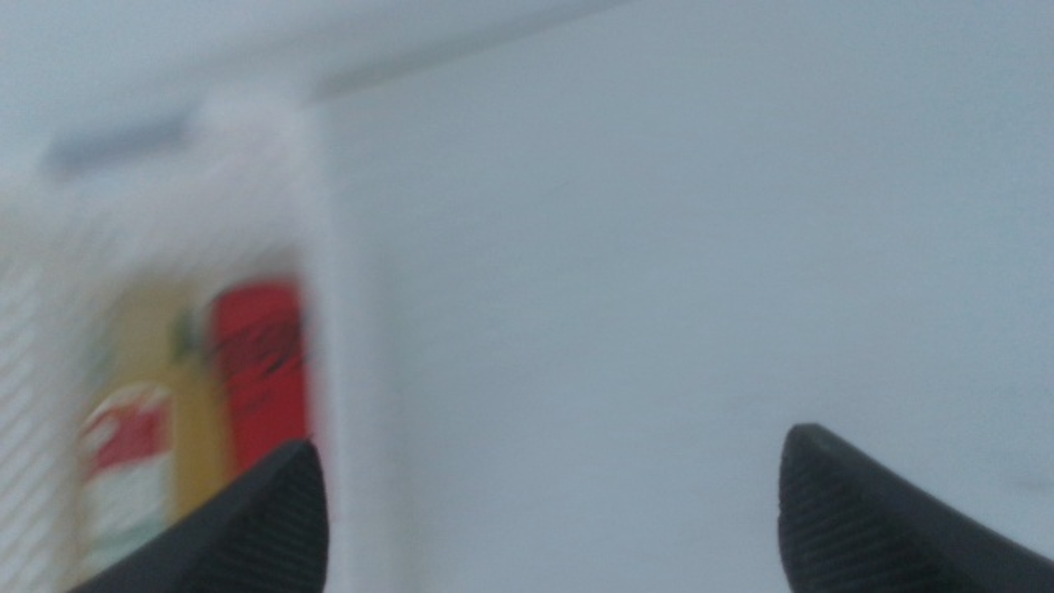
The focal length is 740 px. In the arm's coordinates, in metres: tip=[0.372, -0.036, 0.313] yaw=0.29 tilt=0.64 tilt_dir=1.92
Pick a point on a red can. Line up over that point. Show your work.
Red can: at (261, 371)
Spot straight below the gripper: (568, 501)
Error right in the picture ≈ -0.163 m
Error up in the picture ≈ 0.073 m
Picture right, in the arm's axes = (cos(yaw), sin(yaw)) = (cos(0.29), sin(0.29)) = (0.958, 0.286)
Picture up, in the arm's axes = (-sin(yaw), cos(yaw)) = (-0.286, 0.958)
Move = error right × picture right + error up × picture up = -0.163 × (0.958, 0.286) + 0.073 × (-0.286, 0.958) = (-0.177, 0.023) m
Goal = tip + move = (0.372, -0.036) + (-0.177, 0.023) = (0.195, -0.013) m
Distance to move = √((-0.177)² + 0.023²) = 0.178 m
Lined up before the move (within 0.02 m)? 0.178 ≥ 0.02, so no
